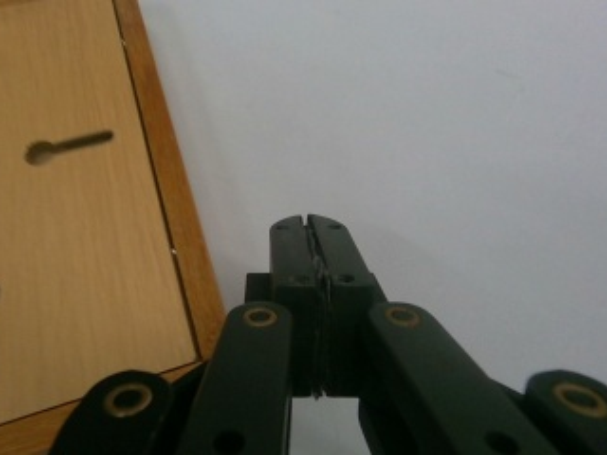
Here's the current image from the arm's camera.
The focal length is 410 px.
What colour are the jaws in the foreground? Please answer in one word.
Black
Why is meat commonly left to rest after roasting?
Resting allows the juices to redistribute so that the meat remains moist when it is carved.
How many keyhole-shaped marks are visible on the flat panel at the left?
One
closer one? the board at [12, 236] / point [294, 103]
the board at [12, 236]
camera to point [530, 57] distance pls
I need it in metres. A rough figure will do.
0.19 meters
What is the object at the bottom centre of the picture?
A robotic gripper
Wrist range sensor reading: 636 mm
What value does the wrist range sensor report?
636 mm
